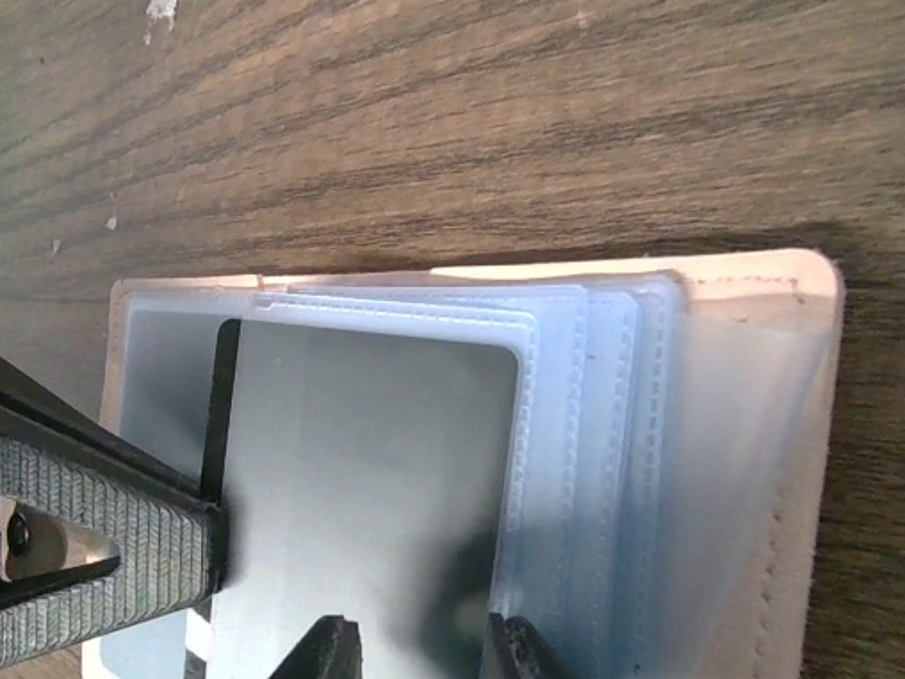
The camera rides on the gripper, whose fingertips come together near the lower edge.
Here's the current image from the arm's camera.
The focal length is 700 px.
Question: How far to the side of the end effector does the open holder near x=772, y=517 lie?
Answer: Right: 3.9 centimetres.

